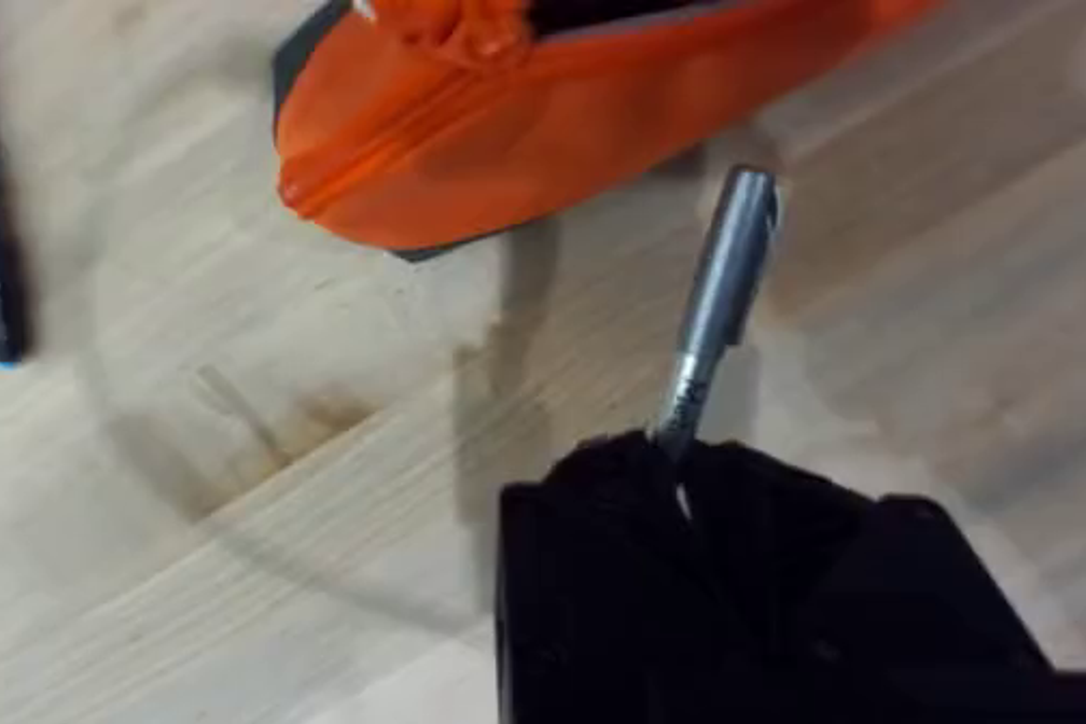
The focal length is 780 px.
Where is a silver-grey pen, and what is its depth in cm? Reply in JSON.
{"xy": [742, 229], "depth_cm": 19.1}
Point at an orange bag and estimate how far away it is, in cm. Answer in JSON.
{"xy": [460, 121], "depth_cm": 17.0}
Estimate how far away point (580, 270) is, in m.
0.269
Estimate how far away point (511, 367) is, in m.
0.277
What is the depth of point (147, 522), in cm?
28.8
